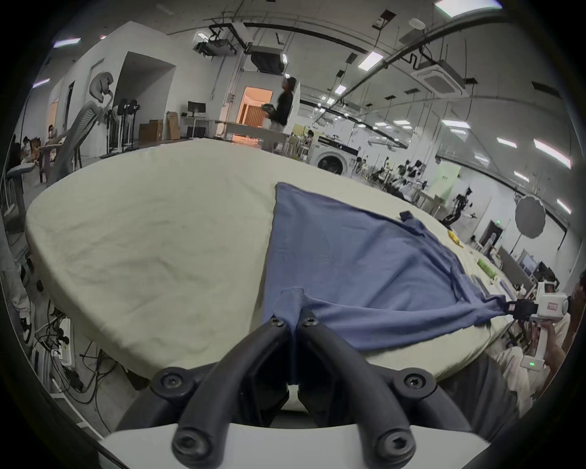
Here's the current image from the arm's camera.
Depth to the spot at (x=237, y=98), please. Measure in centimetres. Around 519.2 cm
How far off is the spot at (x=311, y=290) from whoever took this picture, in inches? Around 7.5 in
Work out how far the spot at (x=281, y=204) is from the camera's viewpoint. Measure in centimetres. Around 35.5 cm
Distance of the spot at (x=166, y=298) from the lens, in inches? Around 4.6 in
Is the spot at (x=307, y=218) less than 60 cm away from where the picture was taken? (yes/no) Yes
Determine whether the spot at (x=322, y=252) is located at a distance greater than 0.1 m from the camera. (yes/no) Yes
